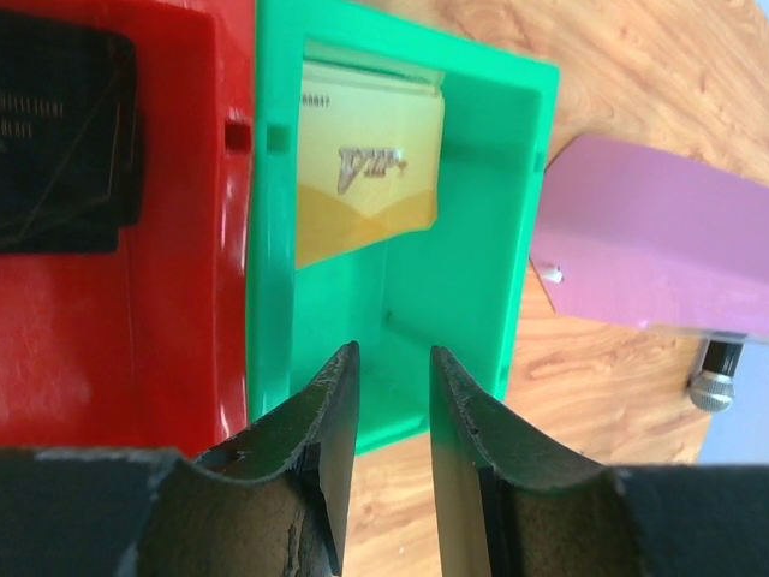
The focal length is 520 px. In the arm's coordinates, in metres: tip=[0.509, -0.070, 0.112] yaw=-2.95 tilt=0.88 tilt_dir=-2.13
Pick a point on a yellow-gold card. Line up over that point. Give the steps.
Yellow-gold card: at (369, 129)
Spot straight below the gripper: (250, 282)
Gap right in the picture ≈ 0.033 m
Gap up in the picture ≈ 0.063 m
Picture right, in the arm's axes = (cos(yaw), sin(yaw)) = (cos(-2.95), sin(-2.95)) = (-0.982, -0.190)
Picture up, in the arm's axes = (-sin(yaw), cos(yaw)) = (0.190, -0.982)
Move = gap right × picture right + gap up × picture up = 0.033 × (-0.982, -0.190) + 0.063 × (0.190, -0.982) = (-0.020, -0.068) m
Goal = tip + move = (0.509, -0.070) + (-0.020, -0.068) = (0.489, -0.138) m
Length of the move = √((-0.020)² + (-0.068)²) = 0.071 m
Lined up already (within 0.02 m)? 0.071 ≥ 0.02, so no
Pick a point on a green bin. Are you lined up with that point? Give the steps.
Green bin: at (422, 291)
Spot straight below the gripper: (250, 282)
Gap right in the picture ≈ 0.072 m
Gap up in the picture ≈ -0.009 m
Picture right, in the arm's axes = (cos(yaw), sin(yaw)) = (cos(-2.95), sin(-2.95)) = (-0.982, -0.190)
Picture up, in the arm's axes = (-sin(yaw), cos(yaw)) = (0.190, -0.982)
Move = gap right × picture right + gap up × picture up = 0.072 × (-0.982, -0.190) + (-0.009) × (0.190, -0.982) = (-0.072, -0.005) m
Goal = tip + move = (0.509, -0.070) + (-0.072, -0.005) = (0.437, -0.075) m
Length of the move = √((-0.072)² + (-0.005)²) = 0.072 m
Lined up (within 0.02 m)? 0.072 ≥ 0.02, so no
